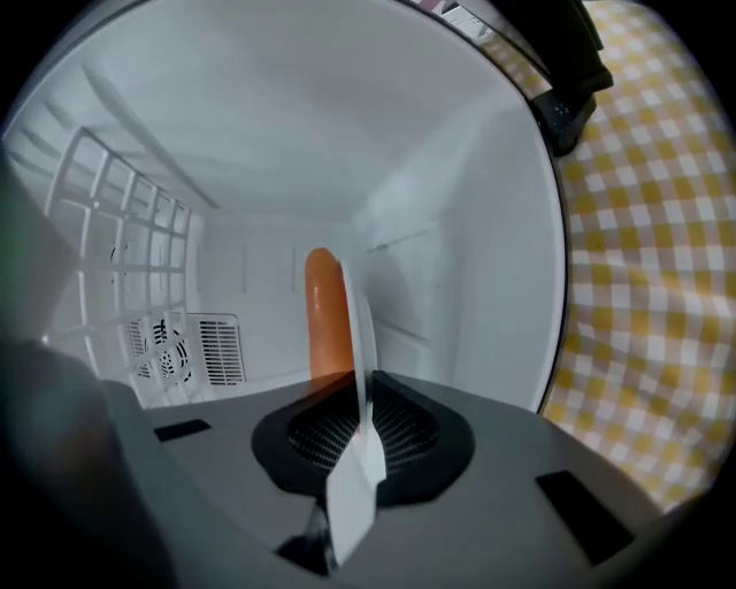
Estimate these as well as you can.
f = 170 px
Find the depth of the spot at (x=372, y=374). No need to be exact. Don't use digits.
ten centimetres
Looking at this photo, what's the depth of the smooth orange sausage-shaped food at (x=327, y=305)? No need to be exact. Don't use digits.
twelve centimetres
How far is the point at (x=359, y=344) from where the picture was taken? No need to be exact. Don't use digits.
eleven centimetres
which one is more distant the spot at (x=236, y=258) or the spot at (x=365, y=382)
the spot at (x=236, y=258)
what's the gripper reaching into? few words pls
a white plastic bin or appliance interior
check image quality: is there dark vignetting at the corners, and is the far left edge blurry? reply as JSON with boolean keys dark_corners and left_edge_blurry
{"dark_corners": true, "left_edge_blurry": true}
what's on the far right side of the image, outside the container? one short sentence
It's a yellow, white and tan checked cloth.
